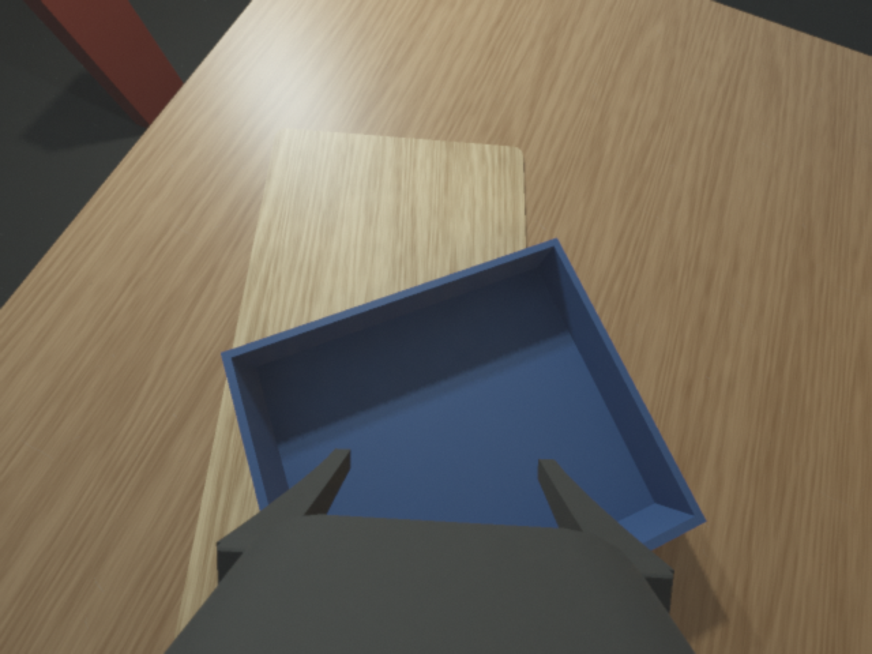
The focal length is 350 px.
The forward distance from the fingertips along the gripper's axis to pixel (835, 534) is 12.2 centimeters.
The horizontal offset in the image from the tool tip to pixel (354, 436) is 6.8 centimeters left.
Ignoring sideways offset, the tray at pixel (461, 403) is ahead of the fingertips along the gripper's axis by 12.4 centimeters.
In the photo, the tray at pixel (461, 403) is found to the right of the gripper.
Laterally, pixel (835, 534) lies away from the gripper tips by 30.0 centimeters right.
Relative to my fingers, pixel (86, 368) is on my left.
